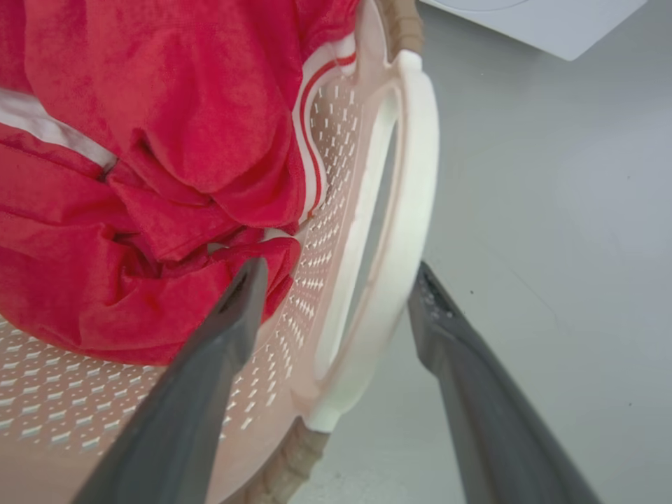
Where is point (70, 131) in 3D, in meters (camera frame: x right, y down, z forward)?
(-0.175, -0.079, 0.218)

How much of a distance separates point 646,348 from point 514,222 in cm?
16.9

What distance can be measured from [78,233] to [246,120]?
127mm

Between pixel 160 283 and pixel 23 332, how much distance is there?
0.087 m

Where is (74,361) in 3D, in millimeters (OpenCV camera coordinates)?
(-154, 65, 196)

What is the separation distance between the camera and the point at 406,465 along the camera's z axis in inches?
10.70

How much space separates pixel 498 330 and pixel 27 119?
0.377 metres

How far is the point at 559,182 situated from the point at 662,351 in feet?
0.598

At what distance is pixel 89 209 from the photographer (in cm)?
21.2

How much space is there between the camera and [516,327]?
0.968 ft

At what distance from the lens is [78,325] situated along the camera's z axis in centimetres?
20.0

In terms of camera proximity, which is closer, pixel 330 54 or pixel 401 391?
pixel 330 54

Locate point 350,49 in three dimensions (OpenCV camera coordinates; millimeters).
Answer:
(6, -92, 154)

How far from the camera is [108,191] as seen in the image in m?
0.216

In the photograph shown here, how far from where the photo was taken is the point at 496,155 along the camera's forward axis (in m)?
0.312

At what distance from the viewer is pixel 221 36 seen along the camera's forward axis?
157 mm

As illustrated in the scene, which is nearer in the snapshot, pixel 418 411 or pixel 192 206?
pixel 192 206

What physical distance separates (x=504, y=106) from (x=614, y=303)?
205 millimetres

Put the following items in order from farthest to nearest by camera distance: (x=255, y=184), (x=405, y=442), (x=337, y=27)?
(x=405, y=442) → (x=255, y=184) → (x=337, y=27)

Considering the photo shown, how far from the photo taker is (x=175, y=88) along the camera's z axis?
16.6 cm

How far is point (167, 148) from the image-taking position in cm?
17.4

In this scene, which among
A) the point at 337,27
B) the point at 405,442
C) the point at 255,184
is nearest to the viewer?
the point at 337,27
